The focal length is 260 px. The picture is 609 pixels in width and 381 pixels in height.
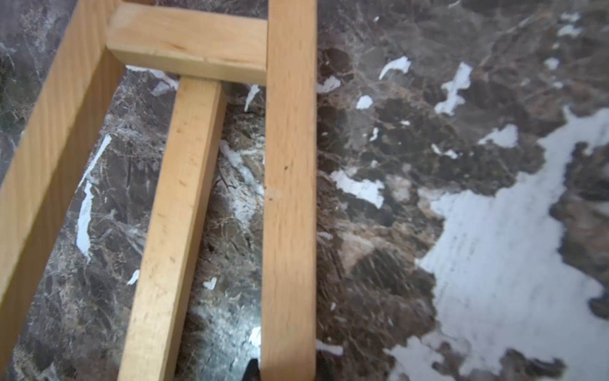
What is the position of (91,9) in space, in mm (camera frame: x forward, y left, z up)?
(98, 85, 68)

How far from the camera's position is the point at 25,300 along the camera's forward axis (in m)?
0.089

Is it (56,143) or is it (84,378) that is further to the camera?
(84,378)

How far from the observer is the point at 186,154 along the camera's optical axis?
0.108 meters

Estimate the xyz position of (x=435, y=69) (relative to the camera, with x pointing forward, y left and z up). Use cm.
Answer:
(11.1, -5.2, 4.5)

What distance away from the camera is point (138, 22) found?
0.323 ft

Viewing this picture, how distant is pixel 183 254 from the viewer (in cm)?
10.3

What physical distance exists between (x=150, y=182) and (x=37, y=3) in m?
0.208

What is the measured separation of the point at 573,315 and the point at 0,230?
7.70 inches

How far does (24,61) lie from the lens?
7.58 inches

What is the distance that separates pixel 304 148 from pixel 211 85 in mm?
54

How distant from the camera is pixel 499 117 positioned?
0.102m

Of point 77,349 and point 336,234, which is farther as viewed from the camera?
point 77,349

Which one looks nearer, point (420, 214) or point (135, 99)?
point (420, 214)

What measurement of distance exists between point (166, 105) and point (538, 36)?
170 mm

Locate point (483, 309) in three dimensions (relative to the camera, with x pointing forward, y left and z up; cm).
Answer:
(9.2, -6.0, -3.8)

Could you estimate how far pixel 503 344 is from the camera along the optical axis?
8.9 cm

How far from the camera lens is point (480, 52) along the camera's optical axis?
0.108 meters

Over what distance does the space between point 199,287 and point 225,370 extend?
0.035 m

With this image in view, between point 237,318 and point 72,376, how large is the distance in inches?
4.24

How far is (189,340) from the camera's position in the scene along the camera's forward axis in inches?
4.55
